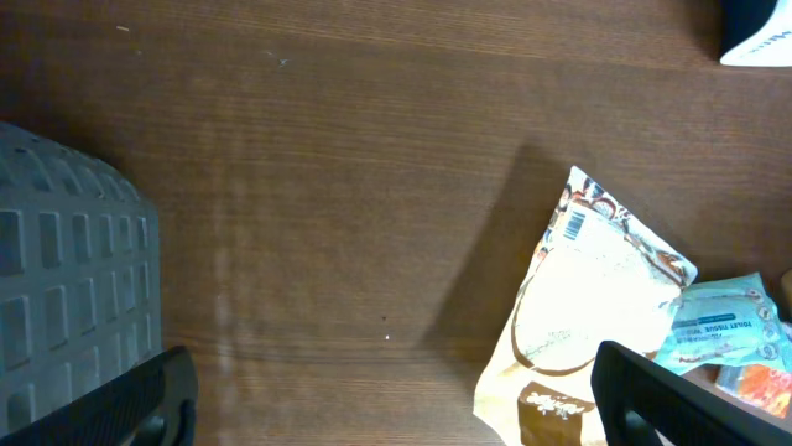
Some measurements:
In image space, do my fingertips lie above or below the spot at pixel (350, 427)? above
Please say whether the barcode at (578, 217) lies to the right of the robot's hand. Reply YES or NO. YES
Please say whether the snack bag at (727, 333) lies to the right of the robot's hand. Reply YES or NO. YES
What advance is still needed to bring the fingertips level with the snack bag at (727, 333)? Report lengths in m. approximately 0.181m
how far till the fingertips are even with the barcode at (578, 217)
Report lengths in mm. approximately 220mm
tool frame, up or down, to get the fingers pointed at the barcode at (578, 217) down
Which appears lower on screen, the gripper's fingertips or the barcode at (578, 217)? the gripper's fingertips
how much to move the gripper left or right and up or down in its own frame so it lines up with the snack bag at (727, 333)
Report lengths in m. 0.268m to the right; 0.150m down
